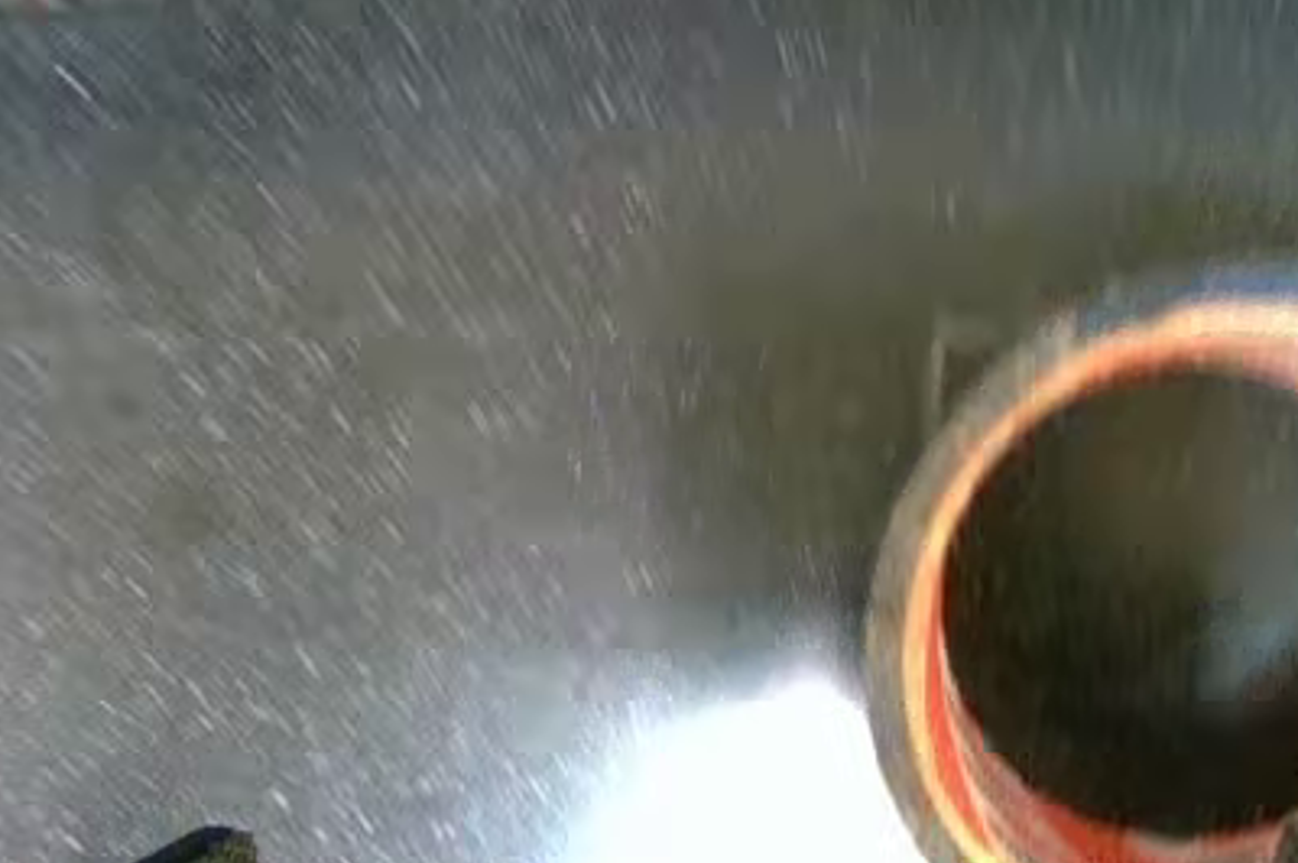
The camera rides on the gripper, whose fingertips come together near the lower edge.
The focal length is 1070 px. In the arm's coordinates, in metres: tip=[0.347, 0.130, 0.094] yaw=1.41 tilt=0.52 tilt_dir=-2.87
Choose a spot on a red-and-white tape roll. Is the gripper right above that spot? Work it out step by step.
Red-and-white tape roll: pixel (1247, 686)
Where the gripper would land: (892, 684)
Error right in the image ≈ 0.057 m
Error up in the image ≈ 0.003 m
Image right, in the arm's axes = (cos(yaw), sin(yaw)) = (cos(1.41), sin(1.41)) = (0.160, 0.987)
Image up, in the arm's axes = (-sin(yaw), cos(yaw)) = (-0.987, 0.160)
Move = error right × image right + error up × image up = 0.057 × (0.160, 0.987) + 0.003 × (-0.987, 0.160) = (0.006, 0.057) m
Target = tip + move = (0.347, 0.130) + (0.006, 0.057) = (0.353, 0.187) m
Distance to move = √(0.006² + 0.057²) = 0.057 m
Lined up (within 0.02 m)? 0.057 ≥ 0.02, so no
